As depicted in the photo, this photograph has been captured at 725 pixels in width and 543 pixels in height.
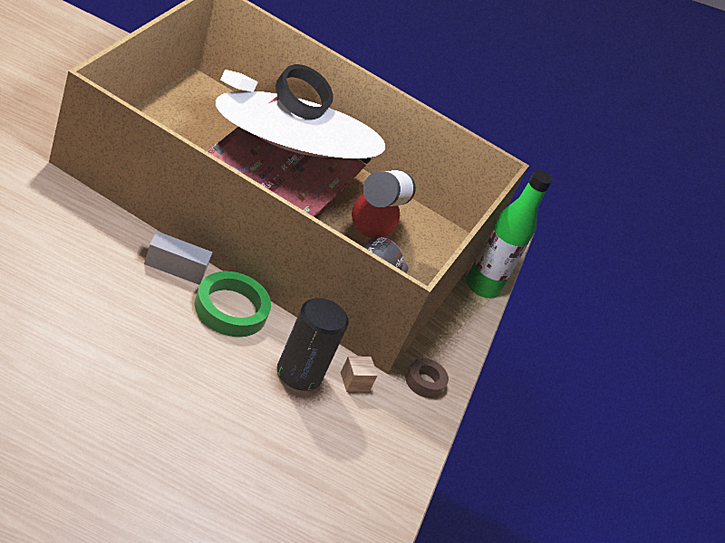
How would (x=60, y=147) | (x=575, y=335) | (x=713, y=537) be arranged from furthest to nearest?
(x=575, y=335)
(x=713, y=537)
(x=60, y=147)

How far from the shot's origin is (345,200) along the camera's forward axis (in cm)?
205.1

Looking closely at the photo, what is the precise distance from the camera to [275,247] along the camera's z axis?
1772 millimetres

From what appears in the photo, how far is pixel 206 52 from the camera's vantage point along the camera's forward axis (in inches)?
84.71

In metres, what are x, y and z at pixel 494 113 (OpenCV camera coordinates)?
(0.433, -0.519, 4.139)

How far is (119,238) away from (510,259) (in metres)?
0.59

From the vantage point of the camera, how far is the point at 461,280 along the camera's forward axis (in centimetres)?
200.5

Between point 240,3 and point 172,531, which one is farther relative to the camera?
point 240,3

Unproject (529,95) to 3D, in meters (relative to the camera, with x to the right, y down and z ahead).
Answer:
(0.570, -0.601, 4.298)

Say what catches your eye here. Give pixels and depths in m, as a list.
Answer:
- bottle (507,240): 1.915 m
- can (312,344): 1.656 m

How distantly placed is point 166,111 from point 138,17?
1.90 metres

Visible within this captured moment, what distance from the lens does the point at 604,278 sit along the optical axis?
3682 mm

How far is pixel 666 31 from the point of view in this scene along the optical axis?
16.452 feet

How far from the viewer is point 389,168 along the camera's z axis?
2105 mm

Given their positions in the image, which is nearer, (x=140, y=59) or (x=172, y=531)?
(x=172, y=531)

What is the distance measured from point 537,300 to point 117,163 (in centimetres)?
189.5

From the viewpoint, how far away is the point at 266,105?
198.6cm

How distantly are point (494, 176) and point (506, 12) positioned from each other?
110.19 inches
